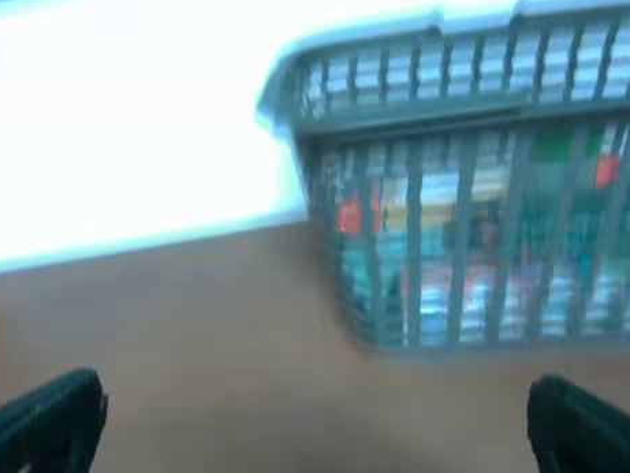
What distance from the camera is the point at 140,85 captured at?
0.601 m

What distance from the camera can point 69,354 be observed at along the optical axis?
53.7cm

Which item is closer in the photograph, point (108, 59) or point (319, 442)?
point (319, 442)

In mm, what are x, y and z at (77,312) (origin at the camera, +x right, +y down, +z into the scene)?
(-327, 105, 608)

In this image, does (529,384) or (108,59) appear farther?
(108,59)

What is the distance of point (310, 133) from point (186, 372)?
0.329m

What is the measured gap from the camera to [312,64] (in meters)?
0.518

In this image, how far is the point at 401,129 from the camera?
0.272 meters

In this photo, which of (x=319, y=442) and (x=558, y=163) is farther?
(x=319, y=442)

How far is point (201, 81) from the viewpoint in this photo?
0.605m

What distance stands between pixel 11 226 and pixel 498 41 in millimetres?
747

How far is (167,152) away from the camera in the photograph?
2.146ft

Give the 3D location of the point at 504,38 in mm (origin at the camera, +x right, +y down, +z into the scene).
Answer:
(219, -228, 509)

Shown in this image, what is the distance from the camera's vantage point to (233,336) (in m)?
0.522

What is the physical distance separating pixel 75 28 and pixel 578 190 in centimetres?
59.3

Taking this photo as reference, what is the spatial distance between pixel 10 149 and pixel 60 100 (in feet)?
0.376

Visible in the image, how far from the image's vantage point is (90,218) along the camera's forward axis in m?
0.701

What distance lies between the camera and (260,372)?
1.541ft

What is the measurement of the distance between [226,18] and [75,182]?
33.2cm

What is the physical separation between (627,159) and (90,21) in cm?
59.7

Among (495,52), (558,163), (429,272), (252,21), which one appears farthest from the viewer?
(252,21)

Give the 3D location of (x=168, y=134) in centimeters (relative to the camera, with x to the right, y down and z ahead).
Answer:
(-21.1, -14.7, 64.1)

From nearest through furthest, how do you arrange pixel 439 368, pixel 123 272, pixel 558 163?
pixel 558 163 → pixel 439 368 → pixel 123 272
